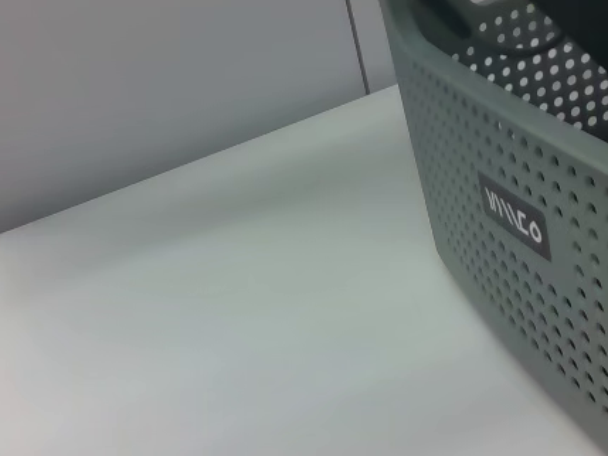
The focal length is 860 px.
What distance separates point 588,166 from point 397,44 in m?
0.162

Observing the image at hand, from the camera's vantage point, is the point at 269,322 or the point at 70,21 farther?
the point at 70,21

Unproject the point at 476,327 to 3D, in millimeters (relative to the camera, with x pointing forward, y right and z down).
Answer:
(460, 92, 53)

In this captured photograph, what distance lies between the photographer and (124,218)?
693 mm

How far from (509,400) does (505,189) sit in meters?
0.114

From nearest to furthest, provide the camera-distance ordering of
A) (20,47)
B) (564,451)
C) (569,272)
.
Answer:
1. (569,272)
2. (564,451)
3. (20,47)

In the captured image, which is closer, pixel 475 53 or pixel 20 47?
pixel 475 53

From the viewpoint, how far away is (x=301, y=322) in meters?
0.507

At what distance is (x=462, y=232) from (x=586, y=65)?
166 mm

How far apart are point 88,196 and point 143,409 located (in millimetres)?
346

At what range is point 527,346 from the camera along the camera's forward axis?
39.6cm

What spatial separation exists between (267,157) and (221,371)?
276 millimetres

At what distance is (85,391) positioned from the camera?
0.504 metres

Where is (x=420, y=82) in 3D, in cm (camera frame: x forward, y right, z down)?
(41.1, 5.5, -6.8)

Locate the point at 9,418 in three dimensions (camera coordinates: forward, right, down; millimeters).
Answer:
(502, -174, 113)

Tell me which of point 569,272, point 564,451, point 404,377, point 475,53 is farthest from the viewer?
point 475,53

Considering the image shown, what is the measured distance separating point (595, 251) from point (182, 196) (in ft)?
1.479

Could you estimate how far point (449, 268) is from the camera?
1.605 ft

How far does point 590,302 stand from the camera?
317 millimetres

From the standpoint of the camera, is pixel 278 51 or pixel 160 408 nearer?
pixel 160 408

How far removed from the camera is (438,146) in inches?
16.57

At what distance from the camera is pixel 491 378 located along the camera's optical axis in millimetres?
424

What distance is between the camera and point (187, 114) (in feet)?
2.511
